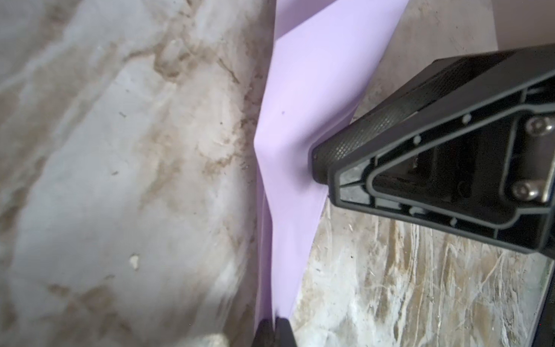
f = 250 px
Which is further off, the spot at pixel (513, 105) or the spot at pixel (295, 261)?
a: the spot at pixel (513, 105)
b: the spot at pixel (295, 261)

b

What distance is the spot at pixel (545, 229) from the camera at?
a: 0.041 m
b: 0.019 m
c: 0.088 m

c

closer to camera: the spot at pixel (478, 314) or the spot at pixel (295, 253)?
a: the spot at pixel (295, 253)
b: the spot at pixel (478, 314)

a

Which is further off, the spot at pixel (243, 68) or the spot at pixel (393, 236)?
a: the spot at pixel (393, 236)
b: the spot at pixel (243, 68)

a

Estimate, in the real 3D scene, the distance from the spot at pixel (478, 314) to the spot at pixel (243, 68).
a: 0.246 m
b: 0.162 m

a

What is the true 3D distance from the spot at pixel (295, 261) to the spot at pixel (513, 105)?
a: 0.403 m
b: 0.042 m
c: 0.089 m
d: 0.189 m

c

